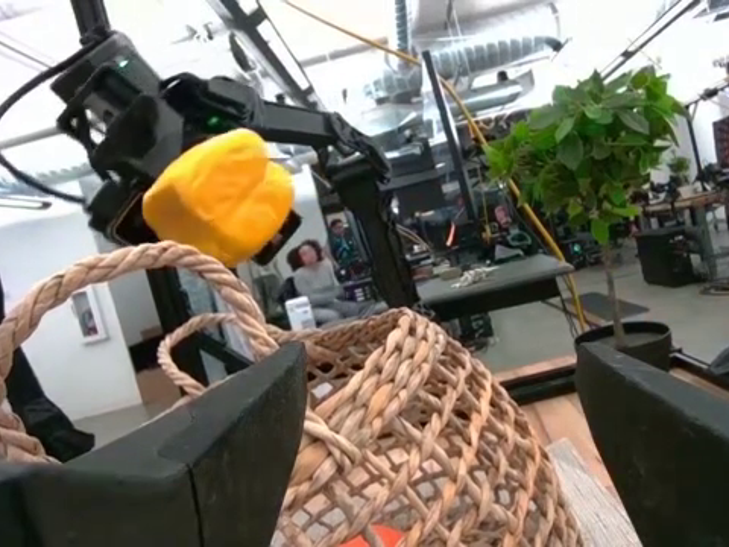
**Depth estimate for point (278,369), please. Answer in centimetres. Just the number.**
9.0

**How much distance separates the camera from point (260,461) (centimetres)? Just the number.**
8.0

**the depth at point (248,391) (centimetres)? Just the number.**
8.1

